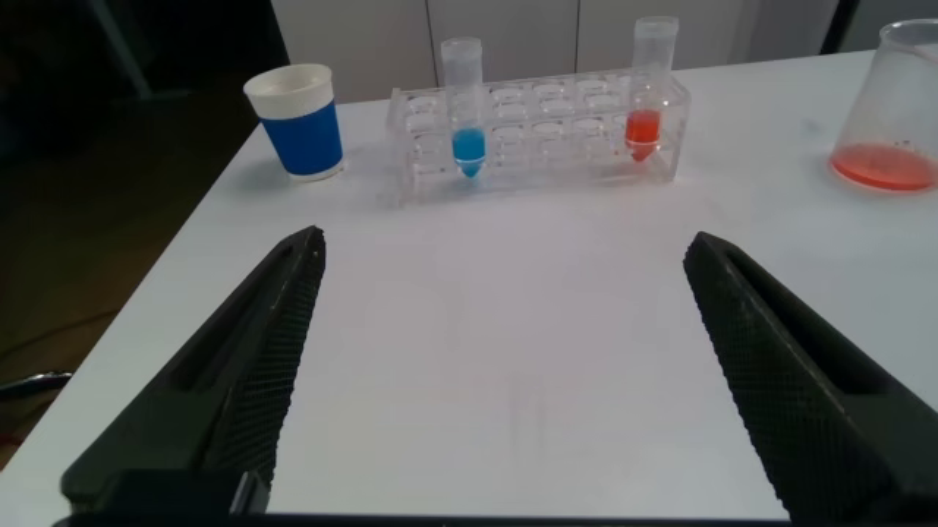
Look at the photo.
**Question:** Let me know the length of the blue-and-white paper cup. (Unit: cm)
**Answer:** Looks like 10.7 cm.

**Question:** I'd like to know the width of the blue-and-white paper cup. (Unit: cm)
**Answer:** Probably around 6.4 cm.

**Question:** Depth reading at the blue-and-white paper cup in cm?
**Answer:** About 41.5 cm from the camera.

